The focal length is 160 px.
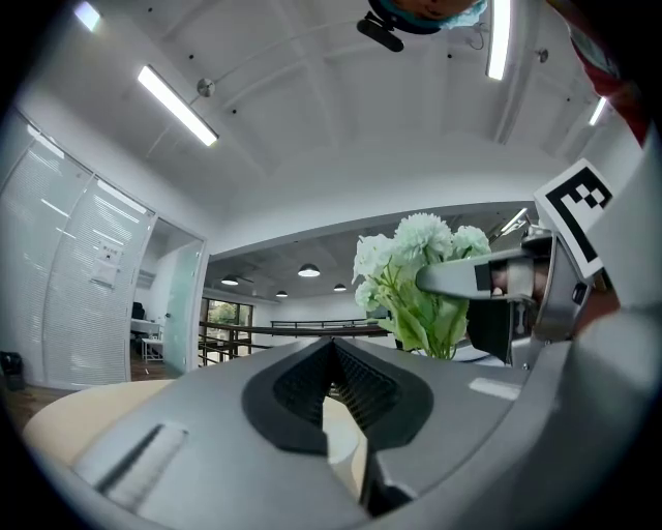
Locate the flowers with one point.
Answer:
[414,268]

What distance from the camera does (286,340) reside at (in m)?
7.92

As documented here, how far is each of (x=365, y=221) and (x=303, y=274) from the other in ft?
7.84

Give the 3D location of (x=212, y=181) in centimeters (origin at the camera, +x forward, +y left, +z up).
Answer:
(244.3, 235.1, 161.7)

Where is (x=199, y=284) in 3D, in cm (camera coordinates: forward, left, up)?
(215.8, 222.7, -35.5)

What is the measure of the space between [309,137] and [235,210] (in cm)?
194.5

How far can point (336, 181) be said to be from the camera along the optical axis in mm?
2103

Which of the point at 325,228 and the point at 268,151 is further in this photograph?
the point at 268,151

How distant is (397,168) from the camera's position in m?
1.88

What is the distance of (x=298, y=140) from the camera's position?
2.22 m

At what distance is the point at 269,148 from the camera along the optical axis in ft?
7.44

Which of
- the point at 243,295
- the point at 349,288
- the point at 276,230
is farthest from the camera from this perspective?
the point at 349,288

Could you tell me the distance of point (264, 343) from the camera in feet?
26.38

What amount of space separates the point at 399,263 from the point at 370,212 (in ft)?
5.77

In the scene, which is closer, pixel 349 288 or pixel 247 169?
pixel 247 169

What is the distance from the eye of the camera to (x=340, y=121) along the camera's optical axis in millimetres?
1970

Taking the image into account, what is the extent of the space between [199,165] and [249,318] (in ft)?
24.56

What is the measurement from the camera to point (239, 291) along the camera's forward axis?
5.88 metres
